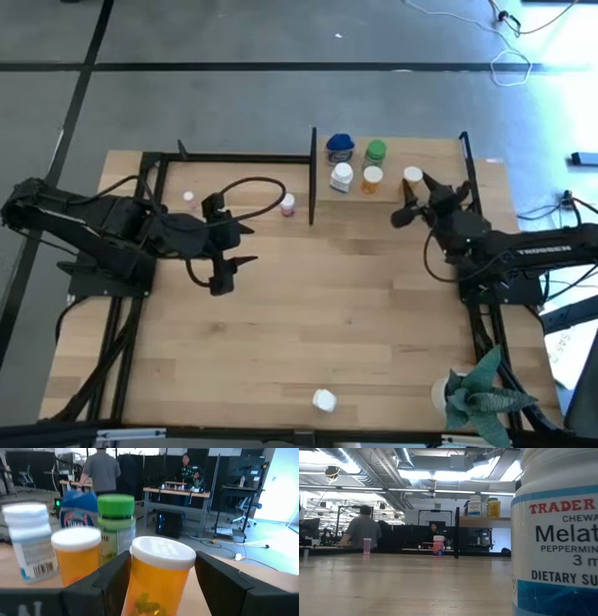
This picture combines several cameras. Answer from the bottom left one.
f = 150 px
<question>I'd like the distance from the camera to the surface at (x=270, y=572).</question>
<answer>0.22 m</answer>
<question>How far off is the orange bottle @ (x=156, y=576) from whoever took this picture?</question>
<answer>0.09 m</answer>
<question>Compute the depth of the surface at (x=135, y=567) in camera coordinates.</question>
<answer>0.10 m</answer>
